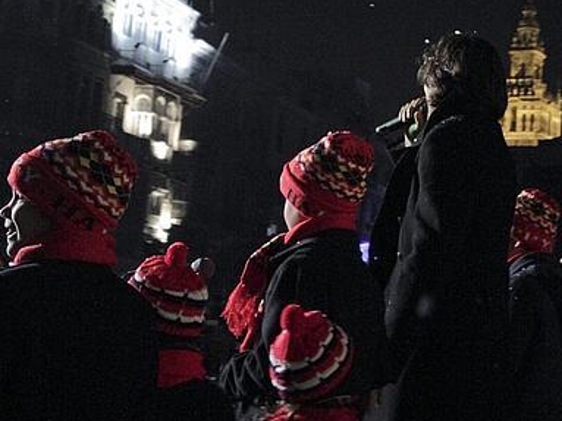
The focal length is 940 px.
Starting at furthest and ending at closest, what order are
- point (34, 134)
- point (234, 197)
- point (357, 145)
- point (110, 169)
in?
point (234, 197), point (34, 134), point (357, 145), point (110, 169)

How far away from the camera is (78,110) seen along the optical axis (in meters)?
37.4

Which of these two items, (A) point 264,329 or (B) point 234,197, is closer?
(A) point 264,329

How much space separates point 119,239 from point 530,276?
112 ft

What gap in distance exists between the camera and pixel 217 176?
46607 mm

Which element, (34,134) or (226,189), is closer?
(34,134)

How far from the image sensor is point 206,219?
4452cm

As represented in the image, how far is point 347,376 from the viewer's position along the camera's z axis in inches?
144

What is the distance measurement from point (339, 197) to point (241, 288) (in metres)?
0.56

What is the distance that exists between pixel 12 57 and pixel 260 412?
32.3 meters

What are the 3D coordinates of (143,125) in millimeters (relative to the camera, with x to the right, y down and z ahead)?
(-6025, -3719, 41314)

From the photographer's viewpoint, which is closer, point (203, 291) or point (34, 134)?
point (203, 291)

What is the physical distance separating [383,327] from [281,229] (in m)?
42.4

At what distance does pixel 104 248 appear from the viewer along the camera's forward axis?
331cm

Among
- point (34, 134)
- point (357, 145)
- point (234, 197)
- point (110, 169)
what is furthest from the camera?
point (234, 197)

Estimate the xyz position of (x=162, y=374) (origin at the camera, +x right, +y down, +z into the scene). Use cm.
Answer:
(-54, 75, 432)

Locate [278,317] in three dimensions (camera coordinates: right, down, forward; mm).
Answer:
(-11, 416, 3651)

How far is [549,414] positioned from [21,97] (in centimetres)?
3221

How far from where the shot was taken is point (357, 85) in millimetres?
57131

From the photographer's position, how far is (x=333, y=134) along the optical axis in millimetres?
3971

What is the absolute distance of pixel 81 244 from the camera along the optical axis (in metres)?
3.24

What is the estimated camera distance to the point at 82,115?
37676mm

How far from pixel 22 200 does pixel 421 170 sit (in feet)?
4.68
